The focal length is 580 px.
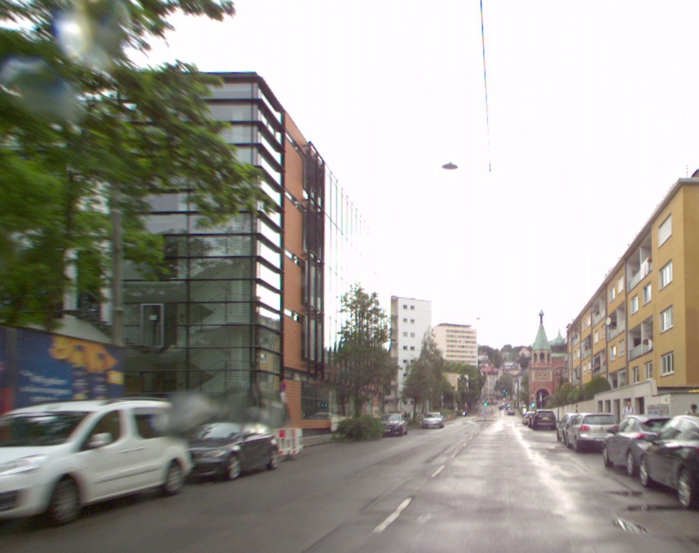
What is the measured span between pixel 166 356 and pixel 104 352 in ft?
48.7

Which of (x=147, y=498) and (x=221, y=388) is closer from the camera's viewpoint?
(x=147, y=498)

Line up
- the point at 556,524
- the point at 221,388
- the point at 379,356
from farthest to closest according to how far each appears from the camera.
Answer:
the point at 379,356 > the point at 221,388 > the point at 556,524

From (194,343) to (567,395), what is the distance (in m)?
43.4

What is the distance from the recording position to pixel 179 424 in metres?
12.2

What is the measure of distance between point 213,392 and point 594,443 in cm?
1822

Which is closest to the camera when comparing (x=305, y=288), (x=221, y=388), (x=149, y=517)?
(x=149, y=517)

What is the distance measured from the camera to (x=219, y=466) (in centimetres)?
1337

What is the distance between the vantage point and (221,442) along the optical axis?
13554 mm

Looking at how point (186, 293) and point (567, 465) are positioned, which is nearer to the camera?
point (567, 465)

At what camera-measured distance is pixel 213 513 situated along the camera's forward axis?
9.03 m

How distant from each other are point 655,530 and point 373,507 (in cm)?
432

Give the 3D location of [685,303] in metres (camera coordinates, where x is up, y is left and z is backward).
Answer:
(-1.03, -18.76, -30.24)

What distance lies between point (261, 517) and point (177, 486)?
3.79 metres

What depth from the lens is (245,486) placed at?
38.5ft

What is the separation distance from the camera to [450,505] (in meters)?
8.66

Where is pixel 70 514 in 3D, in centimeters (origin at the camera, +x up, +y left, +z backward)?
(-333, 383, -897)

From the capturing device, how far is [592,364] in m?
61.9

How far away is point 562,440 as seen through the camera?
24180 millimetres

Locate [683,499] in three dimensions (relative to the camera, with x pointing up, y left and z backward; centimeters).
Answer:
(-321, -498, -759)

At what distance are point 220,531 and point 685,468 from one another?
21.8 feet

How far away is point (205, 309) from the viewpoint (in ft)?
110
